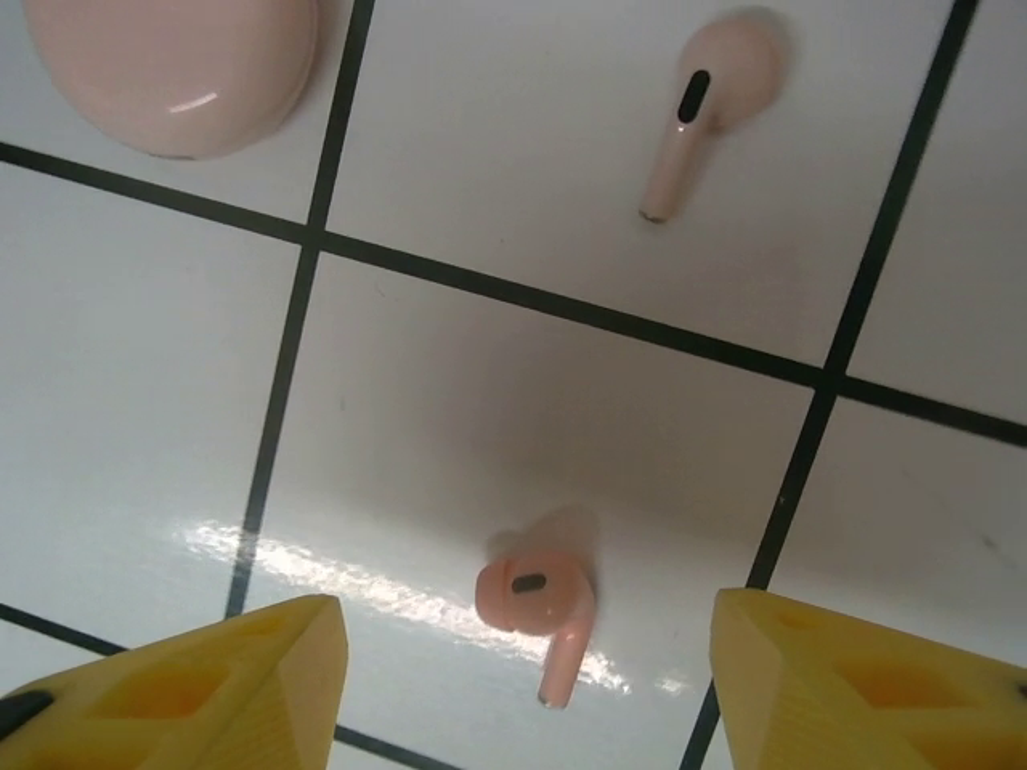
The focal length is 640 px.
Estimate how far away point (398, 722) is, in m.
0.133
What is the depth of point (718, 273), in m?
0.113
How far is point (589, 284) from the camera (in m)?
0.116
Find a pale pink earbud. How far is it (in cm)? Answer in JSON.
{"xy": [706, 97], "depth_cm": 9.8}
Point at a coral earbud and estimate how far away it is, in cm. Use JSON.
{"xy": [538, 600], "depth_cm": 11.2}
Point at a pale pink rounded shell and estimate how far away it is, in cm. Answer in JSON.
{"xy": [177, 64], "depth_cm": 10.3}
